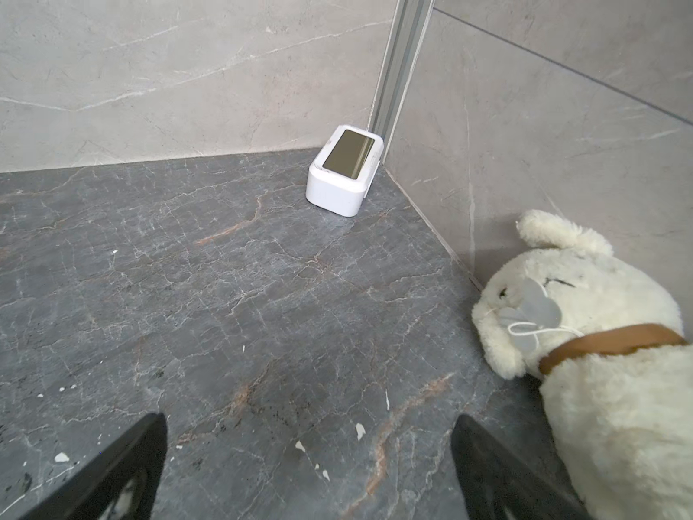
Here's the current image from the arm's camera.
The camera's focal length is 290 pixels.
**Question:** Estimate the depth separation of the spot at (640,262) relative to the spot at (114,447).
**Answer:** about 20.0 cm

**Question:** Give me the depth of the spot at (258,47).
**Answer:** about 37.1 cm

**Question:** Tell me the distance between the spot at (516,198) and the spot at (114,447).
**Answer:** about 39.2 cm

**Question:** Estimate the camera's range to the spot at (169,240).
**Answer:** about 30.2 cm

